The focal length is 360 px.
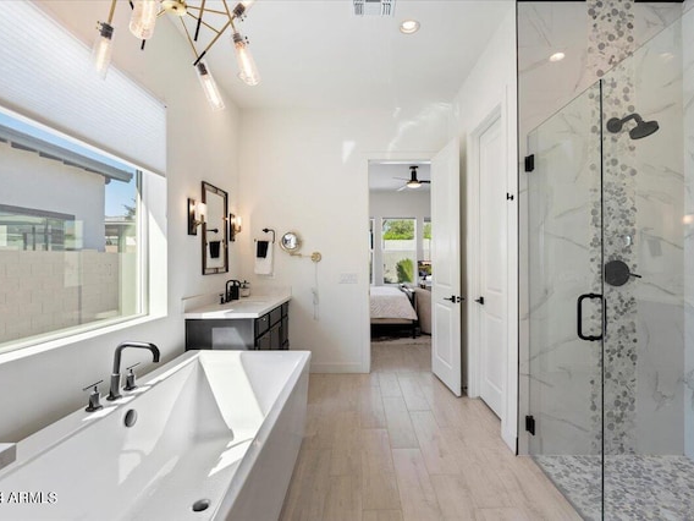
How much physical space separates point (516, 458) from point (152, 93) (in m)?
3.30

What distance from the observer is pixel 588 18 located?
2.33 m

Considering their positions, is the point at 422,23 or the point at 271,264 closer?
the point at 422,23

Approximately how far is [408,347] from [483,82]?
3.45m

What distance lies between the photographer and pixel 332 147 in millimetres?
4071

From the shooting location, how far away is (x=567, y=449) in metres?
2.24

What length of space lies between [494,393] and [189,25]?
3.69 metres

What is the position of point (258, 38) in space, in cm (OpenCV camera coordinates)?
(-68, -172, 282)

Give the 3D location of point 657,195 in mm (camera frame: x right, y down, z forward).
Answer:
(1898, -400, 2125)

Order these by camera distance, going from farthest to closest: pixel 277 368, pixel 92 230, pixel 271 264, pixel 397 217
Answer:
1. pixel 397 217
2. pixel 271 264
3. pixel 277 368
4. pixel 92 230

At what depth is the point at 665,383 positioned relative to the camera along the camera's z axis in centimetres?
214

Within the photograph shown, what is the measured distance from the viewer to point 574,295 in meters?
2.21

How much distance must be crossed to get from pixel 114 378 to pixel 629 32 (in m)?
3.66

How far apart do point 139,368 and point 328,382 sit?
1969 millimetres

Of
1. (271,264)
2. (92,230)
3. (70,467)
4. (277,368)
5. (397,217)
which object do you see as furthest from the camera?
(397,217)

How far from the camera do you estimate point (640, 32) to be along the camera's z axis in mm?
2329

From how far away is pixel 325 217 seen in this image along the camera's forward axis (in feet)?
13.4

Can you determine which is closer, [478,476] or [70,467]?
[70,467]

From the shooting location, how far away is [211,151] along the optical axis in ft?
10.9

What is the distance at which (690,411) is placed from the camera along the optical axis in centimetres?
207

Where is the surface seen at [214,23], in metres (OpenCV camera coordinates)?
(-0.96, -1.72, 2.66)

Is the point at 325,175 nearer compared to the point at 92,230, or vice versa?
the point at 92,230

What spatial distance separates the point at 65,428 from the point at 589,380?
2.70 metres
